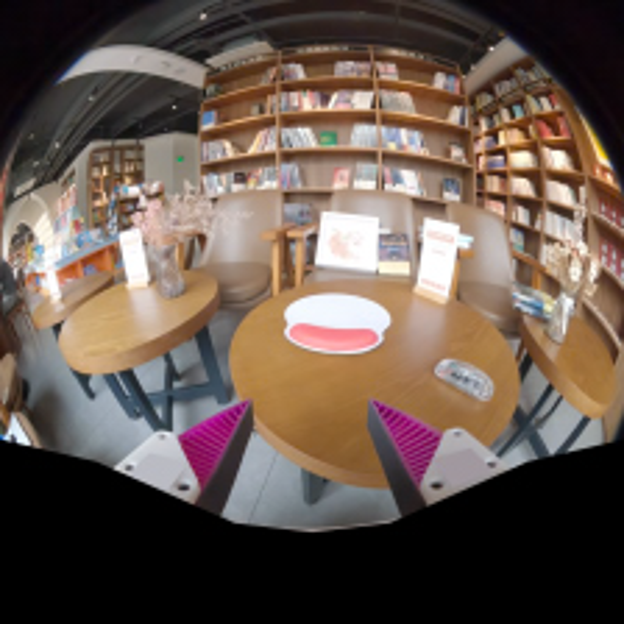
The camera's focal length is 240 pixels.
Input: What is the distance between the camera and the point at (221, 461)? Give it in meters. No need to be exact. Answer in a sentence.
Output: Along the camera's viewing axis, the point at (221, 461) is 0.09m out.
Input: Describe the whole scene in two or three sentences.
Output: A gripper with two jaws reaches towards a round wooden table in what looks like a bookshop or library seating area. Flat items and upright cards sit on the table, with chairs and more tables around it. Tall wooden shelves filled with books line the walls behind.
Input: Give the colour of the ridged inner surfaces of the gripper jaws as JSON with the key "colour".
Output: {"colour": "magenta"}
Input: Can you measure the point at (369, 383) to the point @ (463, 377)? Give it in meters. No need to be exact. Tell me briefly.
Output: Straight-line distance, the point at (369, 383) to the point @ (463, 377): 0.16m.
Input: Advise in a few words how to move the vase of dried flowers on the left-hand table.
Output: Grip the vase gently, keeping it upright.
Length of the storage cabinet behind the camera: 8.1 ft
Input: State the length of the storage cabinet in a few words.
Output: 8.1 ft
